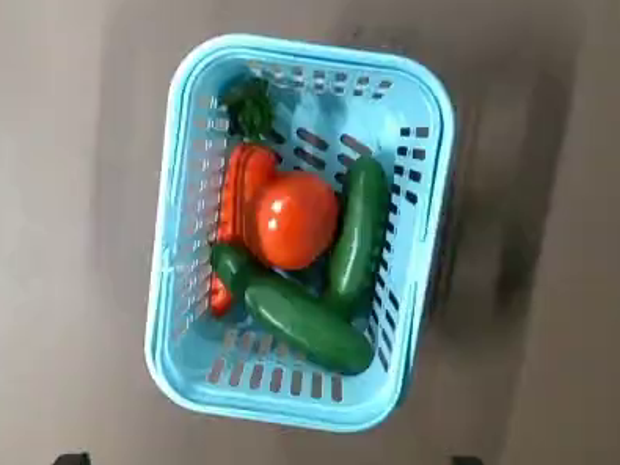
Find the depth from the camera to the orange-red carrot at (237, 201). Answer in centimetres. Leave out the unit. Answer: 54.3
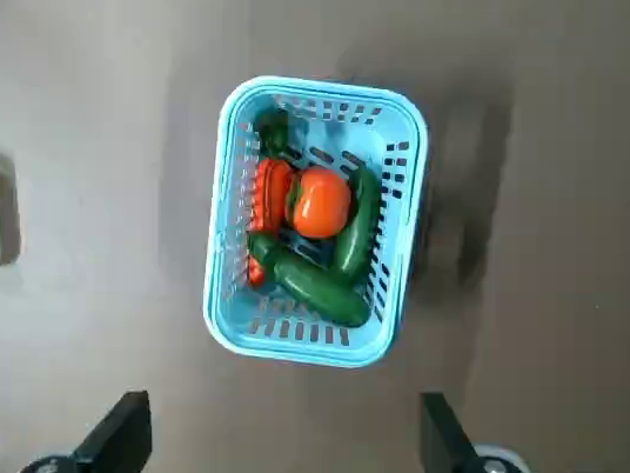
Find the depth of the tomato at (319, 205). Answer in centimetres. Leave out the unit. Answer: 51.3
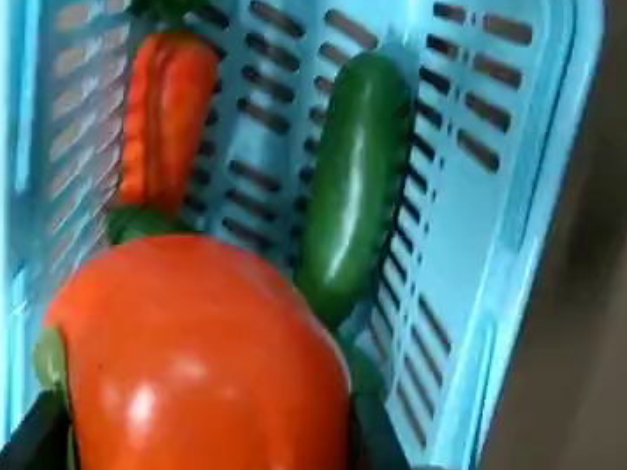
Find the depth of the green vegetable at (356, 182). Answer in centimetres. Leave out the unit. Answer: 35.7
